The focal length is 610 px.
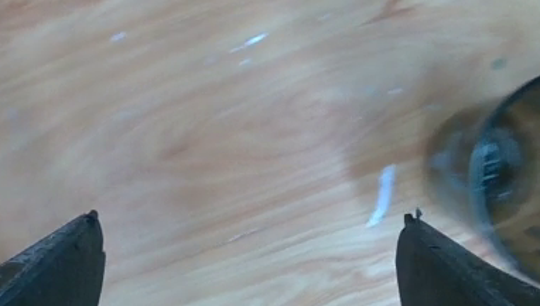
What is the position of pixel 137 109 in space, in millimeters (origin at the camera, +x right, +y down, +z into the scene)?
(-68, -22, 314)

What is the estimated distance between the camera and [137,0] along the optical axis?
312 millimetres

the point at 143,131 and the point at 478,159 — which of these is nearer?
the point at 478,159

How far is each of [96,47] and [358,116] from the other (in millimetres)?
141

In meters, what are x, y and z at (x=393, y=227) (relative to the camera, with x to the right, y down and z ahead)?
(0.066, 0.040, 0.331)

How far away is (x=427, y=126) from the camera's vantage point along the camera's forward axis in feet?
1.086

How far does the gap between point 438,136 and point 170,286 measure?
6.46 inches

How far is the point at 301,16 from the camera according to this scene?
32.1 cm

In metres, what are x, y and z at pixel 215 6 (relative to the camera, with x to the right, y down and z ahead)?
(-0.028, -0.076, 0.316)

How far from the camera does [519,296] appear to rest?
0.320ft

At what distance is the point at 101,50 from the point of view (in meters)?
0.311

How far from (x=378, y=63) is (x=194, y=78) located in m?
0.097

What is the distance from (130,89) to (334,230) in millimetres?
130

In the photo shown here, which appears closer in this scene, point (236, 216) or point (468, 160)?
point (468, 160)

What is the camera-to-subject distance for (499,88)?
0.334 metres

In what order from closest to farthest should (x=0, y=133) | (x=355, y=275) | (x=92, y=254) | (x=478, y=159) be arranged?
(x=92, y=254) → (x=478, y=159) → (x=0, y=133) → (x=355, y=275)

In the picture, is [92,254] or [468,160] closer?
[92,254]

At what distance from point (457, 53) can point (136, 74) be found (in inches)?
6.72

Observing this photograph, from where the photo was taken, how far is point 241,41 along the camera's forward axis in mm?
318

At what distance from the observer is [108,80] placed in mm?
312

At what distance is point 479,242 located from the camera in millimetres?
337

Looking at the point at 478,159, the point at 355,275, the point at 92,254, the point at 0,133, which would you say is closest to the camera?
the point at 92,254
